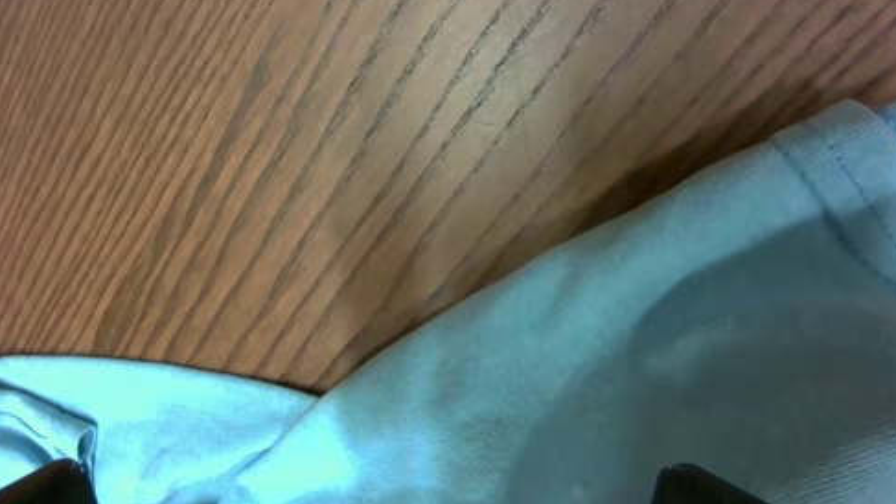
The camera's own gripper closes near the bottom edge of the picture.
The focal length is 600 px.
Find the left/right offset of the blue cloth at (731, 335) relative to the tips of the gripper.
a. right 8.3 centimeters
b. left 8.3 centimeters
a.
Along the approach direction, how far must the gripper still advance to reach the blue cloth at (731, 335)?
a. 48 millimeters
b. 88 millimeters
a.
